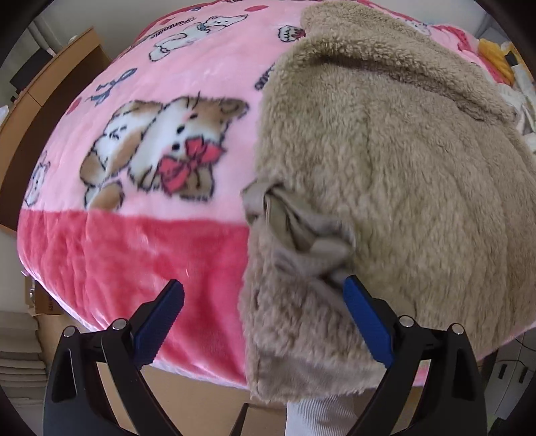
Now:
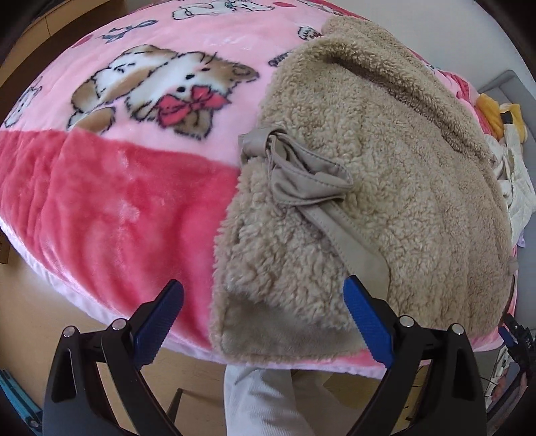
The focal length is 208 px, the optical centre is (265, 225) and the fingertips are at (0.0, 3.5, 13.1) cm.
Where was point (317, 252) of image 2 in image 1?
[330, 312]
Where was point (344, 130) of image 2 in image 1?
[346, 162]
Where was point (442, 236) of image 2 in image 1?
[475, 242]
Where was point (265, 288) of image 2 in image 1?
[287, 346]
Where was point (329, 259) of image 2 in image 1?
[343, 316]
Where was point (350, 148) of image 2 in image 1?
[355, 186]
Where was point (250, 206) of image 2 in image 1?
[262, 274]
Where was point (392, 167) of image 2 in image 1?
[410, 185]
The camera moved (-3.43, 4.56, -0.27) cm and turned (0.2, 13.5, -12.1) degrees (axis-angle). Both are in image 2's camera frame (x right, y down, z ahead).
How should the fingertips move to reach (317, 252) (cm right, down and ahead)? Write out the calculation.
In image 1: (330, 312)
Lens distortion: too large to triangulate
Depth ≈ 14.1 cm
Right of the camera = (x - centre x) * depth / focal length = (317 - 265) * 14.1 / 208 = 3.5 cm
Down from the camera = (y - centre y) * depth / focal length = (252 - 225) * 14.1 / 208 = 1.8 cm
Offset = (right, down, depth) - fingertips = (3.5, 1.8, 14.1) - (0.0, 3.5, 13.1) = (3.5, -1.7, 1.0) cm
Between the fingers? maybe
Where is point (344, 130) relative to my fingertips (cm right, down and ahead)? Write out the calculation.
In image 1: (346, 162)
Lens distortion: too large to triangulate
Depth ≈ 16.0 cm
Right of the camera ≈ 7.0 cm
Down from the camera ≈ -8.3 cm
Offset = (right, down, depth) - fingertips = (7.0, -8.3, 16.0) - (0.0, 3.5, 13.1) = (7.0, -11.8, 2.9) cm
Between the fingers? no
